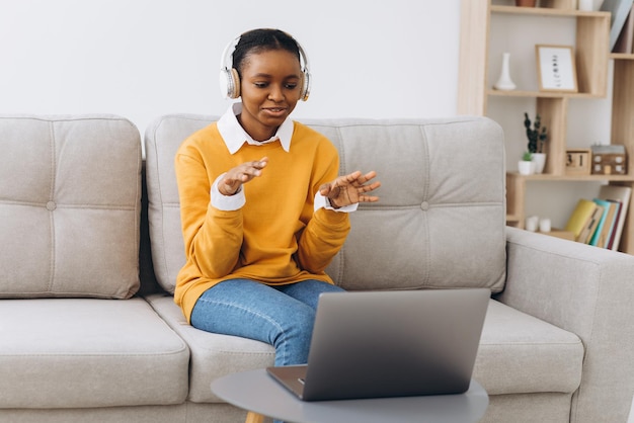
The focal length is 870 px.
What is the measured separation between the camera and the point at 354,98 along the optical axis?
369 cm

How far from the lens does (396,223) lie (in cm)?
234

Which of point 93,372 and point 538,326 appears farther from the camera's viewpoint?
point 538,326

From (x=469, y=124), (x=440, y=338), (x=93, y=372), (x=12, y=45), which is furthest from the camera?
(x=12, y=45)

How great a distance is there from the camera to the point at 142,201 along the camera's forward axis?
2.34 metres

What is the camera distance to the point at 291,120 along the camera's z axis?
2.11 metres

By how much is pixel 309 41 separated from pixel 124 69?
76 cm

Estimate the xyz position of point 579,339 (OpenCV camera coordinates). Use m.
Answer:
(0.61, 0.30, 2.03)

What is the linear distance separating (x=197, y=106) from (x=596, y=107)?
72.7 inches

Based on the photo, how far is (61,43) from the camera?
332cm

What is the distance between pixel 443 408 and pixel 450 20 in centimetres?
274

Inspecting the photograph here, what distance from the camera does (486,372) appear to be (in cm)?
192

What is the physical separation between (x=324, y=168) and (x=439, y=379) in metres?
0.87

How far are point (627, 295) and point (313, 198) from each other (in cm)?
77

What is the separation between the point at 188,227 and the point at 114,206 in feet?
1.06

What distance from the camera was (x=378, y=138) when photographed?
2.37 meters

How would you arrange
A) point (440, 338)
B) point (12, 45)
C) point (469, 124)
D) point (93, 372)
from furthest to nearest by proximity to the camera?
point (12, 45), point (469, 124), point (93, 372), point (440, 338)

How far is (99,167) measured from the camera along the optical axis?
86.8 inches

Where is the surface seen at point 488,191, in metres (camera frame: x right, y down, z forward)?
(0.48, -0.05, 2.41)

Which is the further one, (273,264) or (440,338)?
(273,264)

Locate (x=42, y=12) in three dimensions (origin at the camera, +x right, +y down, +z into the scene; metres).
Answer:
(-1.04, -0.75, 3.29)

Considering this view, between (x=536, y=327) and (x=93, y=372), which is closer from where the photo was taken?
(x=93, y=372)

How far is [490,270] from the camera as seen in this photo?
7.76 feet
